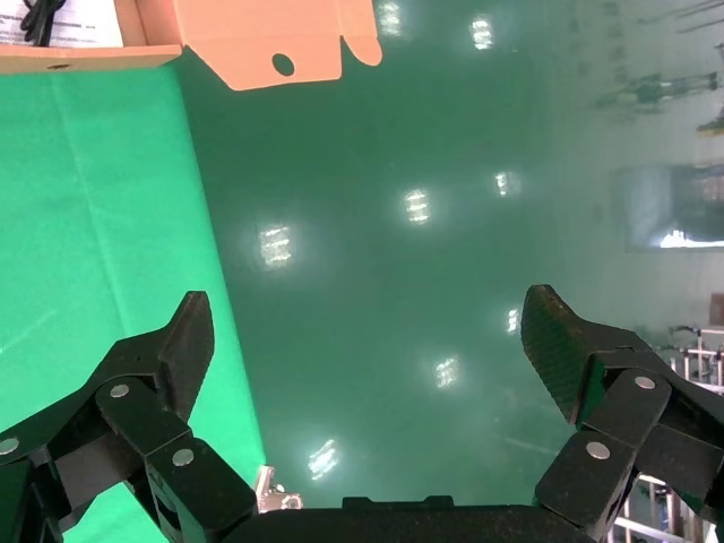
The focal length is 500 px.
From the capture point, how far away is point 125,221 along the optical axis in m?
0.404

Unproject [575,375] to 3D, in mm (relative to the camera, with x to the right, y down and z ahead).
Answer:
(51, 25, 120)

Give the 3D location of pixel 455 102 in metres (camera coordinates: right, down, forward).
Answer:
(0.144, -0.263, 0.777)

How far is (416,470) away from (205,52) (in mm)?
600

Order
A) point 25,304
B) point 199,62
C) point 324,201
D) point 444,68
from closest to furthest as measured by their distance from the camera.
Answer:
point 25,304 < point 199,62 < point 324,201 < point 444,68

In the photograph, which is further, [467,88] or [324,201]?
[467,88]

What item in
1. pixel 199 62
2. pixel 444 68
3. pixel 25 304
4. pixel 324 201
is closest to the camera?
pixel 25 304

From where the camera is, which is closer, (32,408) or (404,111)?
(32,408)

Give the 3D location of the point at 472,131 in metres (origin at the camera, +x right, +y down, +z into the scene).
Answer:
(0.178, -0.228, 0.817)

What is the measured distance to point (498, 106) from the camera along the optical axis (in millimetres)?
881

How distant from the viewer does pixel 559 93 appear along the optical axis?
3.560 ft

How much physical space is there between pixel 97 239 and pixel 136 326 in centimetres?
7.9

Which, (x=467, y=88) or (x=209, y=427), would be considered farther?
(x=467, y=88)

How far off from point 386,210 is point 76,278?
0.389m

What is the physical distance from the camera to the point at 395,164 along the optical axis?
0.670m

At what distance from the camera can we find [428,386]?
0.737m

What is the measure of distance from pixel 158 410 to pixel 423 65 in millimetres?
711

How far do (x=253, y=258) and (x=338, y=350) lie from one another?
16.5cm

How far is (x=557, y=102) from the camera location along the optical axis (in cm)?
107.9

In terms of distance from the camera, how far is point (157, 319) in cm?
42.5

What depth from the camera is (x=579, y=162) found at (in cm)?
118.5

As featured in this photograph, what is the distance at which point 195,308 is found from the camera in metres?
0.131

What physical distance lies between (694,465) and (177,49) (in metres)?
0.419
